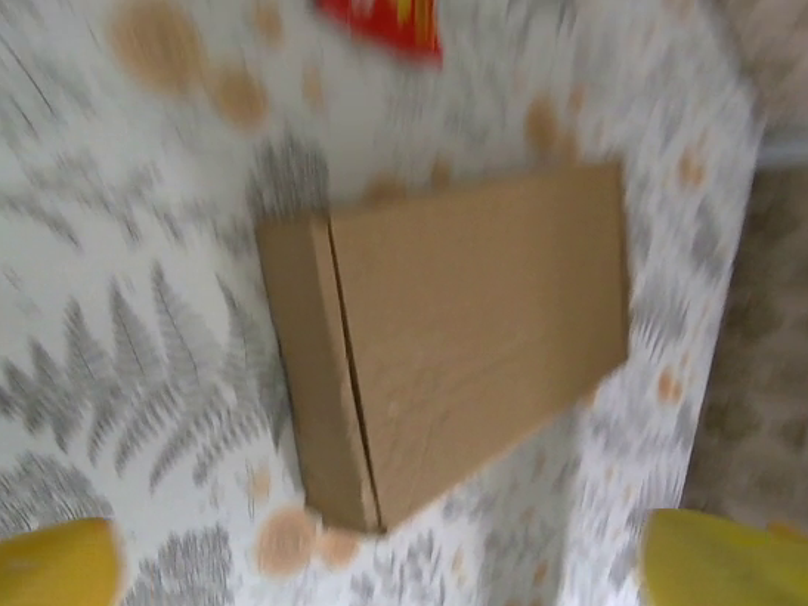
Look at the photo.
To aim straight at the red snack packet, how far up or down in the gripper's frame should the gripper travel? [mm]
Up 93 mm
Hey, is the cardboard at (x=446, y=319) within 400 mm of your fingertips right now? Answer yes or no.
Yes
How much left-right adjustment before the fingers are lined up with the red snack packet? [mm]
Right 9 mm
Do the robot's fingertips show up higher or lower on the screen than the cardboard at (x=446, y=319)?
Lower
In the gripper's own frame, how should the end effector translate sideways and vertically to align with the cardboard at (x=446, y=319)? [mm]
Right 38 mm, down 53 mm
